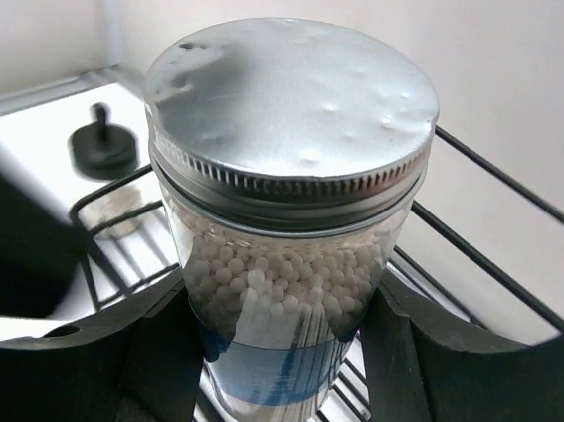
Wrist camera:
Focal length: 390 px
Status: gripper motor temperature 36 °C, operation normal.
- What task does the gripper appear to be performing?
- Handling a jar at a wire rack.
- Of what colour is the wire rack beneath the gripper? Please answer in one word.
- Black
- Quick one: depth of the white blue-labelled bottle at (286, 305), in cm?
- around 8.4 centimeters
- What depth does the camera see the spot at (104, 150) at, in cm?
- around 36.6 centimeters
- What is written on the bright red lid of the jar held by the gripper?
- The lid is silver, with no visible writing.
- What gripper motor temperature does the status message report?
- The reported gripper motor temperature is 36 °C.
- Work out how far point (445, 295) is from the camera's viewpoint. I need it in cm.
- around 47.3 centimeters
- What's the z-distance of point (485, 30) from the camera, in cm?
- around 30.9 centimeters
